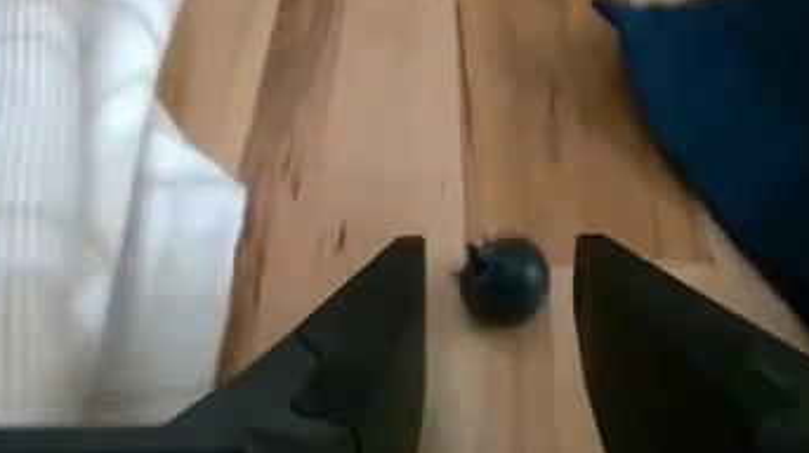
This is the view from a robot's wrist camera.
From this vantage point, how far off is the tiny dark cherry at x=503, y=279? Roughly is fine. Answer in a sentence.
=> The camera is separated from the tiny dark cherry at x=503, y=279 by 12 cm.
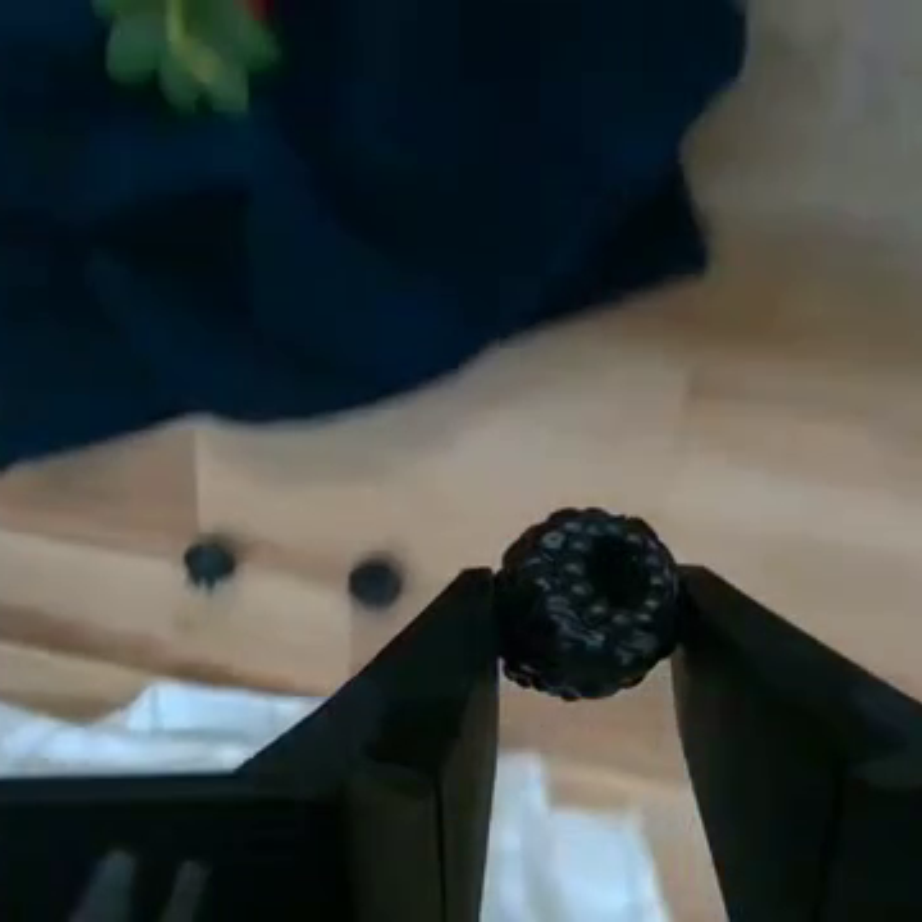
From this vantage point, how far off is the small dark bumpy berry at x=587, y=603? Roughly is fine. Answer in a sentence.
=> The camera is separated from the small dark bumpy berry at x=587, y=603 by 9 cm.
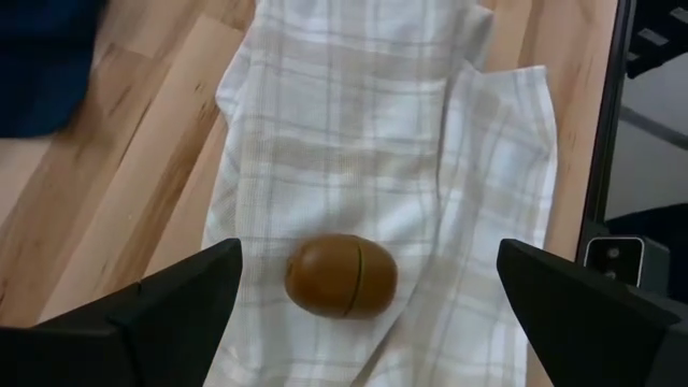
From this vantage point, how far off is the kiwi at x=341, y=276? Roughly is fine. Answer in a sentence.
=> The camera is separated from the kiwi at x=341, y=276 by 19 cm.
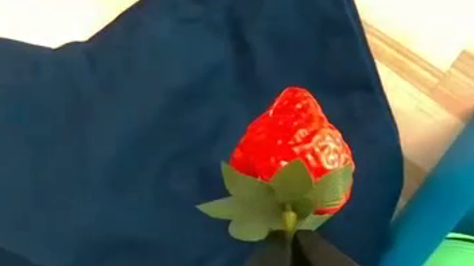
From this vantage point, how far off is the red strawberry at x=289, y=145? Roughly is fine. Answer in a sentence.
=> The camera is separated from the red strawberry at x=289, y=145 by 11 cm.
